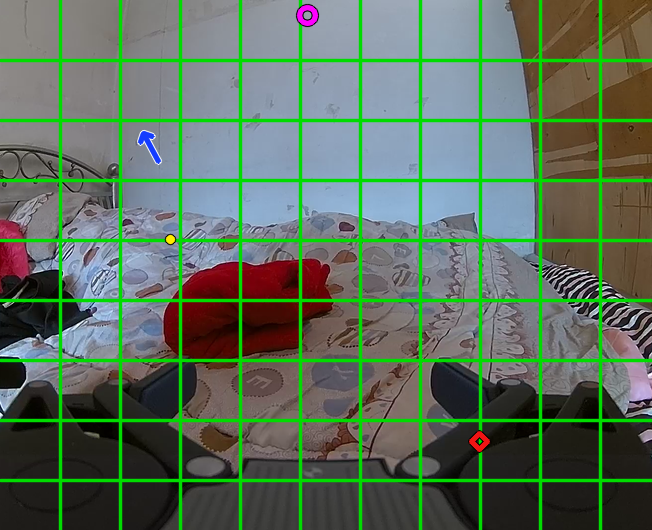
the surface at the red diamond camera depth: 62 millimetres
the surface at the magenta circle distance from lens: 1592 millimetres
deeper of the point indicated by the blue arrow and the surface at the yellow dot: The point indicated by the blue arrow
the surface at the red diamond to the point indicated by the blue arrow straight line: 2264 millimetres
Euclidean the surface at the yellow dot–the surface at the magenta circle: 1436 millimetres
